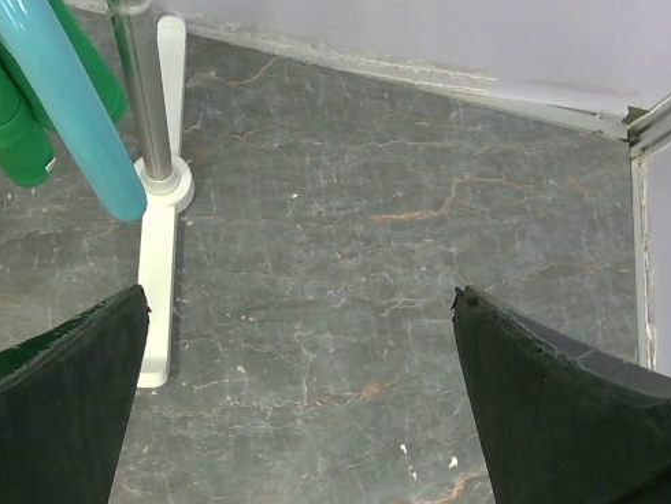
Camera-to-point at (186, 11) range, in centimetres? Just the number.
54.0

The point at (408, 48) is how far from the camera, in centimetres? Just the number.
57.1

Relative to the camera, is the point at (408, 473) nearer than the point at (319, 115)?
yep

